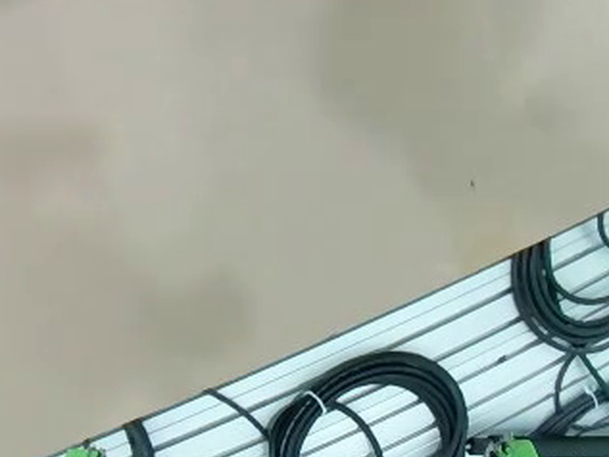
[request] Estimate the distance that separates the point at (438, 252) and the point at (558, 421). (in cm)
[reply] 31.8 cm
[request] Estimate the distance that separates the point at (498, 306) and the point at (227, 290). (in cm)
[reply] 29.9 cm
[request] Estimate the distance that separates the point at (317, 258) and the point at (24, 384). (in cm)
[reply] 18.2 cm
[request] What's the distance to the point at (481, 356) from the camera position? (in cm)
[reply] 59.4 cm
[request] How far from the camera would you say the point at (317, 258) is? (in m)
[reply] 0.391 m
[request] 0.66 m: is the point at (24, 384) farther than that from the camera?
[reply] no
